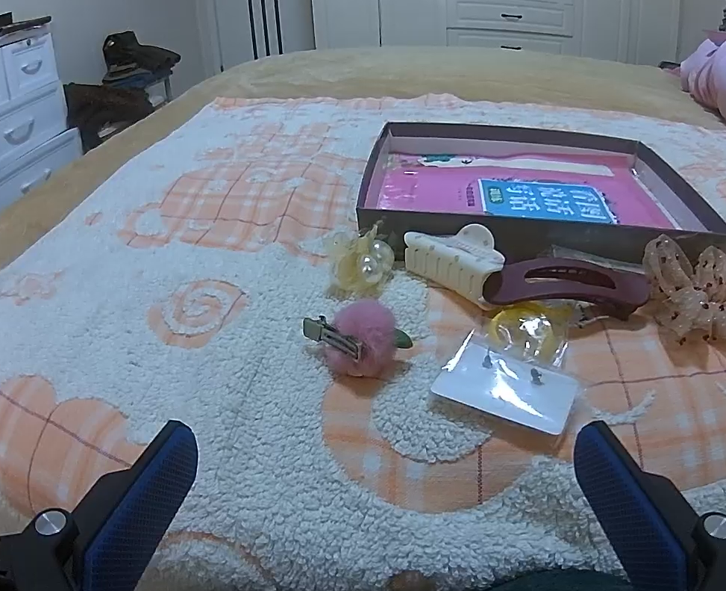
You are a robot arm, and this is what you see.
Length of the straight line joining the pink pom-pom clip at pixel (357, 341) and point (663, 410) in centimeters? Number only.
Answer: 16.0
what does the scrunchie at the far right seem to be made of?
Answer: thin, sheer fabric
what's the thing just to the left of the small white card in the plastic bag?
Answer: it's a pink fluffy pom-pom hair clip with a metal clasp.
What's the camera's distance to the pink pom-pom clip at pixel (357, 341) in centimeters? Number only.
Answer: 21.7
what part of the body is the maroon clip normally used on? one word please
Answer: hair
